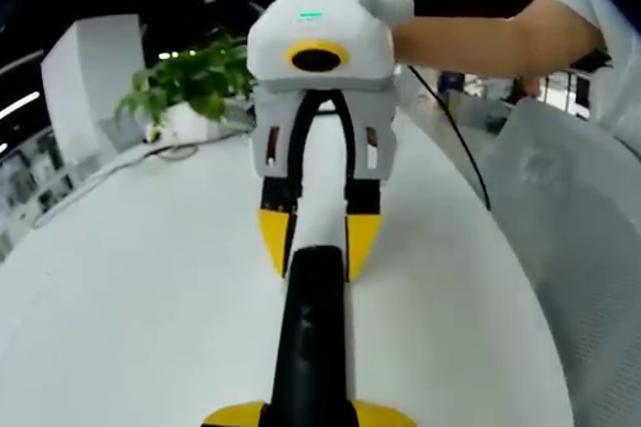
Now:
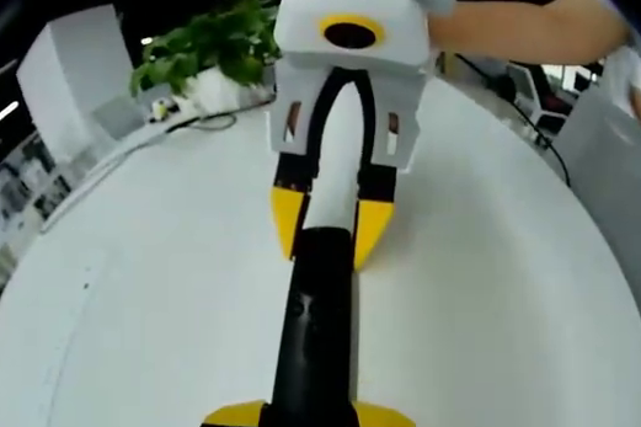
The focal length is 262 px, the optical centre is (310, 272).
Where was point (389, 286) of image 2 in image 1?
[198, 292]
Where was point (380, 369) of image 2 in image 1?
[160, 349]
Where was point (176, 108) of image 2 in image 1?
[160, 135]
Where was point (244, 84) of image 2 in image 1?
[213, 118]
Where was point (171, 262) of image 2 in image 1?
[96, 263]
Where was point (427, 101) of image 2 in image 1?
hidden
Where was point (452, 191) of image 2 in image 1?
[312, 216]
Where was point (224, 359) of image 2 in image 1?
[93, 326]
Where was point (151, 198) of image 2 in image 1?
[108, 214]
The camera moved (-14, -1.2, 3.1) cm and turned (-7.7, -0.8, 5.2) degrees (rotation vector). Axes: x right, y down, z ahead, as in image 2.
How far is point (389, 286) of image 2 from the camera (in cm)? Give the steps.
Same point in image 1: (198, 292)
Lens distortion: too large to triangulate
Depth ≈ 16.9 cm
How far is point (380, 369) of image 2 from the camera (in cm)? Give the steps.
Same point in image 1: (160, 349)
Lens distortion: too large to triangulate
Depth ≈ 13.7 cm
